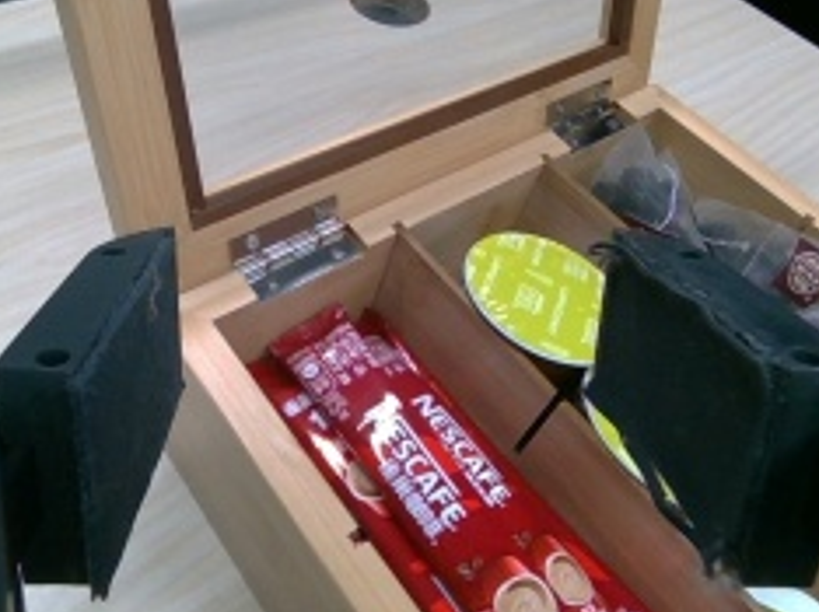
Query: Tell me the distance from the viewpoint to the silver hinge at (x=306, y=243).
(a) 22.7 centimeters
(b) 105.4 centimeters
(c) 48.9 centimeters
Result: a
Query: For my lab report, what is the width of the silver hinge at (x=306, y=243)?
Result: 1.9 centimeters.
